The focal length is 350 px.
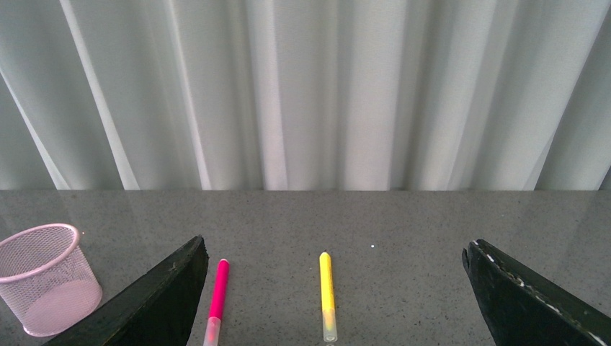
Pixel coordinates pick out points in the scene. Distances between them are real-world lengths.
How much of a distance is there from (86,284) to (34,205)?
38.0cm

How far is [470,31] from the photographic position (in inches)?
20.56

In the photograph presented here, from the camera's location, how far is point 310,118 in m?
0.637

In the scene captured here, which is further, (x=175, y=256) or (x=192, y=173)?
(x=192, y=173)

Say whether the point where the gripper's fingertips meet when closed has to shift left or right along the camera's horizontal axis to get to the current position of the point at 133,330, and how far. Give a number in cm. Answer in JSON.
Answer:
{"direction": "left", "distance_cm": 4.1}

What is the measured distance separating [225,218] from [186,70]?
259 millimetres

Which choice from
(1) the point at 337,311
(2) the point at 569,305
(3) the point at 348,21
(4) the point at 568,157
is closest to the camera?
(2) the point at 569,305

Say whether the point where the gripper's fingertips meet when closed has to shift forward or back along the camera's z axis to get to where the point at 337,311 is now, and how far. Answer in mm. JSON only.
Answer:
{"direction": "forward", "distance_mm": 317}

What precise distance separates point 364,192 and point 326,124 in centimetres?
15.2

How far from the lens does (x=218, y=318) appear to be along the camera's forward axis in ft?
1.324

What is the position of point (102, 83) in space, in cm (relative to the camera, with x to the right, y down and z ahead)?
(-35.0, -16.0, 58.7)

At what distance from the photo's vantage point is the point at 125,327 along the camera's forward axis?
2.49 inches

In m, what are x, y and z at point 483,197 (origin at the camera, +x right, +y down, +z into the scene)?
(0.343, 0.042, 0.653)

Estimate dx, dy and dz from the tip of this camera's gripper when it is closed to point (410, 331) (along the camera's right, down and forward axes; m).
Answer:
(0.113, 0.156, 0.290)

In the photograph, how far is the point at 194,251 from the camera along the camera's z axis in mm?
91

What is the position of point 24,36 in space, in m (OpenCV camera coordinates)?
(-0.476, -0.236, 0.569)

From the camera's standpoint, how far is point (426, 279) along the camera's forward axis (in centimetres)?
46.5

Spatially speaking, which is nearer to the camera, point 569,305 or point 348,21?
point 569,305

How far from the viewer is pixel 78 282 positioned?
1.319 ft

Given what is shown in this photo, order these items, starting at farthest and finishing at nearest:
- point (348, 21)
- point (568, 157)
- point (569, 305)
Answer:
1. point (568, 157)
2. point (348, 21)
3. point (569, 305)

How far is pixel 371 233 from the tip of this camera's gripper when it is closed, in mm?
476

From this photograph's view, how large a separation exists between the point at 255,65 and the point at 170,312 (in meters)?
0.548

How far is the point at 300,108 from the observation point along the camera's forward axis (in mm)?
618

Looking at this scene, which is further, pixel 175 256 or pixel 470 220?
pixel 470 220

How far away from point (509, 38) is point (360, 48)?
249 millimetres

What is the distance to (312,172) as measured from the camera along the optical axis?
69.7 centimetres

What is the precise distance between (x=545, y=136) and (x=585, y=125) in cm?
8.8
